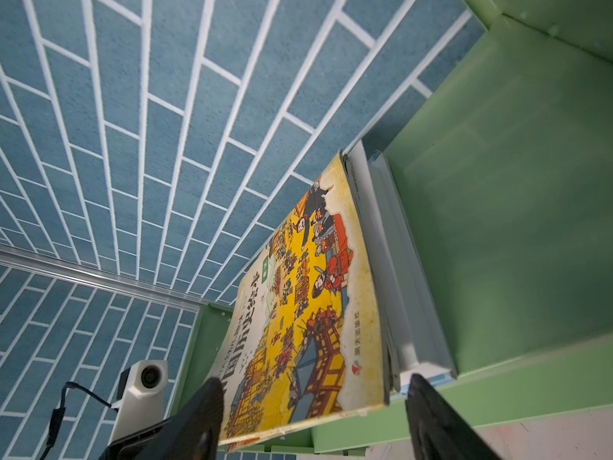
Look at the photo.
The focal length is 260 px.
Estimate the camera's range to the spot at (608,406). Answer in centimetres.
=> Approximately 17.7 centimetres.
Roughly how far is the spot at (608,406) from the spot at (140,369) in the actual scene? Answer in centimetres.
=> Roughly 35.1 centimetres.
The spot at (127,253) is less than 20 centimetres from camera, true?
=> no
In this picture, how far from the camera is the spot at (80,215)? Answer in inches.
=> Roughly 17.6 inches.
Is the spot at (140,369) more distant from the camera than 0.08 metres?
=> yes
